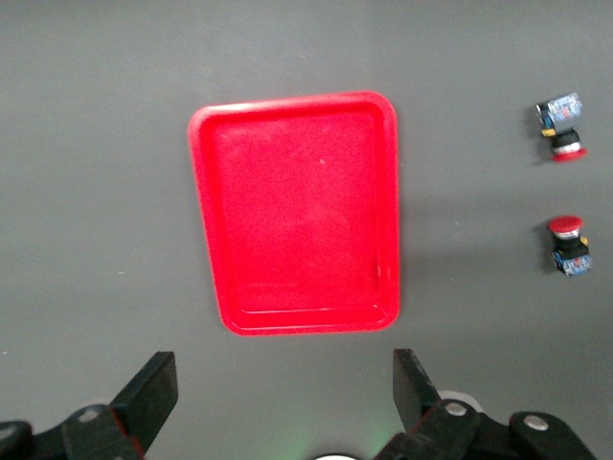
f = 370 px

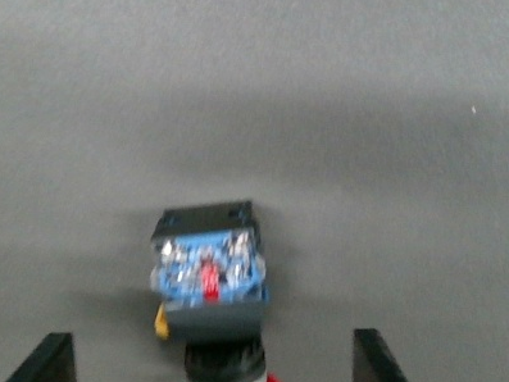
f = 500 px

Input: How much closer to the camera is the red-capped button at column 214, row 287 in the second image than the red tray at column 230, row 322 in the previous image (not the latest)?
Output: 405 millimeters
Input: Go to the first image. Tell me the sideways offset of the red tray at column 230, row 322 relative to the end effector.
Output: 111 millimeters to the left
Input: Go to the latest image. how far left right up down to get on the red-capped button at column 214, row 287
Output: 0 millimeters to the left, 27 millimeters up
